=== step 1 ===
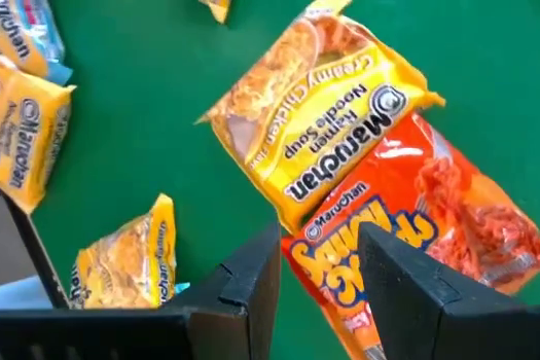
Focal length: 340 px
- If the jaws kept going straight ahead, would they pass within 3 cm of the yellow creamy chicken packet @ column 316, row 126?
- Yes
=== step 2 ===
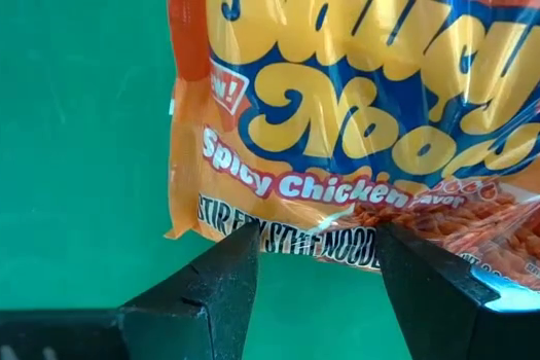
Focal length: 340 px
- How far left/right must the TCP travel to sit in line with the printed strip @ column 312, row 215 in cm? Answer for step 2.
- Left by 0.5 cm
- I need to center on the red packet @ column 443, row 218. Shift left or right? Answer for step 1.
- Right
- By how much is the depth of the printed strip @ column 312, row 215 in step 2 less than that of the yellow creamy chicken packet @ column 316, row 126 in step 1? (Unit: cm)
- 13.5 cm
